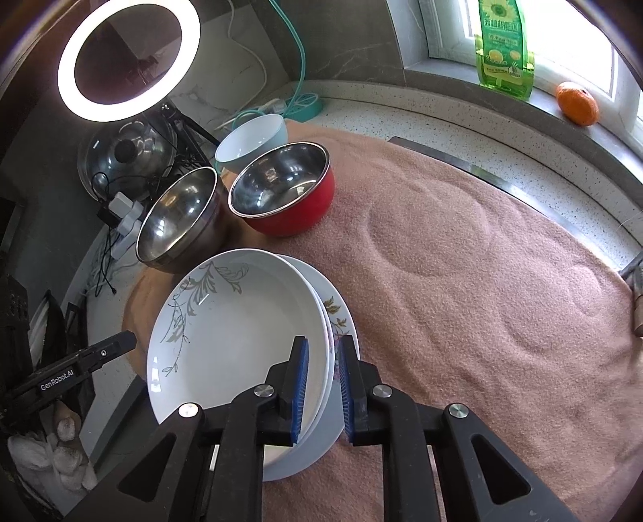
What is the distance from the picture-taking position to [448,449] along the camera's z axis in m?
0.052

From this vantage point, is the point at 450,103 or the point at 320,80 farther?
the point at 320,80

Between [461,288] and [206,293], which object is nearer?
[461,288]

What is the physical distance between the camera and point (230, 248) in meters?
0.281

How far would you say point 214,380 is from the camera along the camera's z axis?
0.633 feet

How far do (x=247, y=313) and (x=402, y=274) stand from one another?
0.449 ft

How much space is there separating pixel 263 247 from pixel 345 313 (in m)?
0.132

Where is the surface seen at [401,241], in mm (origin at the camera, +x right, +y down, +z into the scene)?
(71, -34, 214)

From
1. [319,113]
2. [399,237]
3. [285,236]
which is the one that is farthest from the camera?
[319,113]

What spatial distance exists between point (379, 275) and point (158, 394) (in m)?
0.225

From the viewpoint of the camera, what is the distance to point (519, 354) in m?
0.139

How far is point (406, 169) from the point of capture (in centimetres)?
25.5

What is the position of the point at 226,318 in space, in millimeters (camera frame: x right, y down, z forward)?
(-88, 36, 215)

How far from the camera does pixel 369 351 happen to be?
0.181m

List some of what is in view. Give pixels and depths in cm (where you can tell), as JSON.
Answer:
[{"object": "orange", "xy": [578, 103]}, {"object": "large steel bowl", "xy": [178, 221], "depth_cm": 29.0}, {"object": "pink cloth", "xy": [482, 261], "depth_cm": 18.1}, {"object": "floral bottom plate", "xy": [338, 313], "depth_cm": 18.0}, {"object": "green bottle", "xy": [502, 45]}, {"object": "white bowl", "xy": [251, 138], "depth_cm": 32.5}]

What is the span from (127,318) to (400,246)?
1.354ft

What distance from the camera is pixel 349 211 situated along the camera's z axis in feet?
0.811

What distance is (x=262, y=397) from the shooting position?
0.074m
